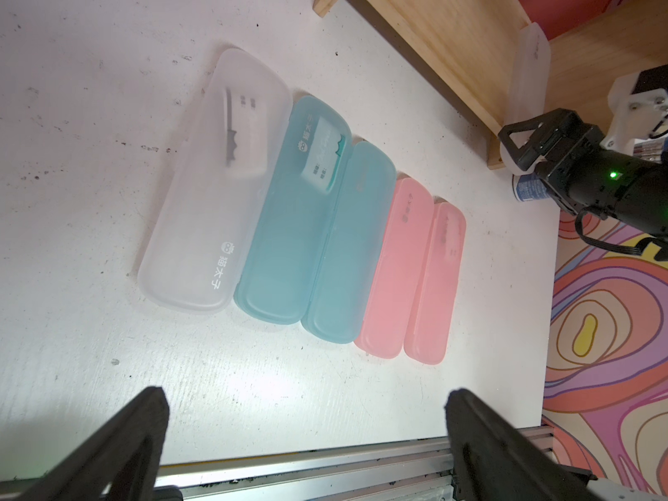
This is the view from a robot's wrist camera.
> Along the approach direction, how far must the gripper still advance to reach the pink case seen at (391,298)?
231 millimetres.
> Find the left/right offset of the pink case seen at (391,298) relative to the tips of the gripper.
100 millimetres to the right.
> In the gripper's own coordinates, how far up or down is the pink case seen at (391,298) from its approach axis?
130 millimetres down.
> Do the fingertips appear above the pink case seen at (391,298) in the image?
No.
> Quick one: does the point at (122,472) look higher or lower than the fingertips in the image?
Lower.
